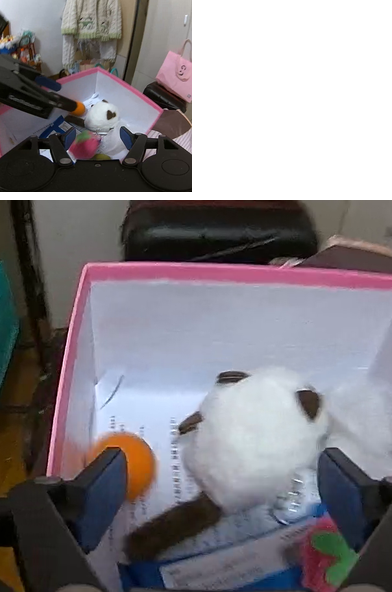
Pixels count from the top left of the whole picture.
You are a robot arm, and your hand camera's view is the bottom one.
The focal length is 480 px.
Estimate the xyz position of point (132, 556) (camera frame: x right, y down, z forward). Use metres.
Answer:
(-0.034, 0.087, 0.251)

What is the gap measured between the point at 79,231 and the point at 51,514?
38.89 inches

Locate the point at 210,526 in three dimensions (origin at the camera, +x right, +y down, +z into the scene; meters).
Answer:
(0.007, 0.074, 0.268)

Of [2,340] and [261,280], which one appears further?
[2,340]

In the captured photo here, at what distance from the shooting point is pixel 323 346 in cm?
31.5

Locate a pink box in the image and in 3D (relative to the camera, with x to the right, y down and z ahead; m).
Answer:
(239,271), at (0.025, -0.071, 0.272)

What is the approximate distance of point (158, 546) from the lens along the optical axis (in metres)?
0.253

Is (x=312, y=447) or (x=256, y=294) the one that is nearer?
(x=312, y=447)

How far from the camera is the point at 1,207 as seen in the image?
110.0 centimetres

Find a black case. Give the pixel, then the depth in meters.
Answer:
[218,229], 0.791 meters

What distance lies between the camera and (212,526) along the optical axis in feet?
0.888

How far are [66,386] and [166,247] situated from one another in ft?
2.113

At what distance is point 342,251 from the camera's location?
1.755 ft

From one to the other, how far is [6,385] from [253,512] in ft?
3.256

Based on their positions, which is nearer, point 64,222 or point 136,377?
point 136,377

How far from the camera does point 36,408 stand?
0.976m

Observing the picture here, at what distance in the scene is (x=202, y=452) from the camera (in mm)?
263

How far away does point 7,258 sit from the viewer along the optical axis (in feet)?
3.858

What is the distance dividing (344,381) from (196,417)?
13.3cm

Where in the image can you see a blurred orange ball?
[138,460]
